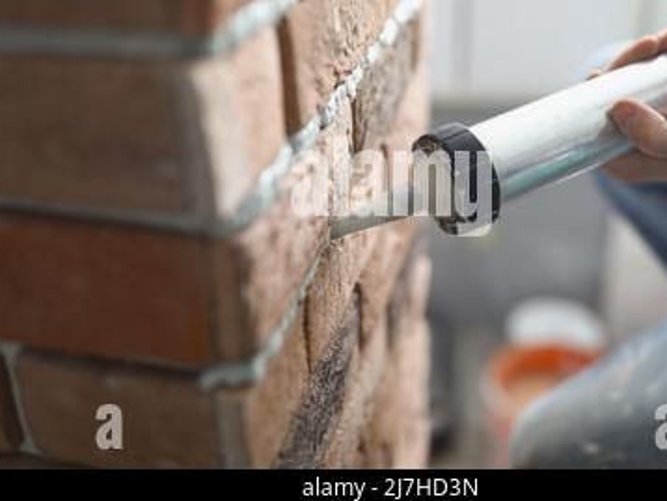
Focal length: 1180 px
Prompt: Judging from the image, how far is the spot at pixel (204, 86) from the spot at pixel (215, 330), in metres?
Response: 0.166 metres.

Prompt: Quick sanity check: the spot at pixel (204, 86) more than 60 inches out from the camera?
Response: No.

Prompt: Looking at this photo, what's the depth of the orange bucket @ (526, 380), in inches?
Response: 101.6 inches.

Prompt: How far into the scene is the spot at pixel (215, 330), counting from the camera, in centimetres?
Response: 78.3 centimetres.

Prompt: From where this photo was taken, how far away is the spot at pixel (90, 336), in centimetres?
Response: 80.7 centimetres.

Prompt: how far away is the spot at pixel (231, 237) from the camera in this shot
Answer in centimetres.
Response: 76.4 centimetres.

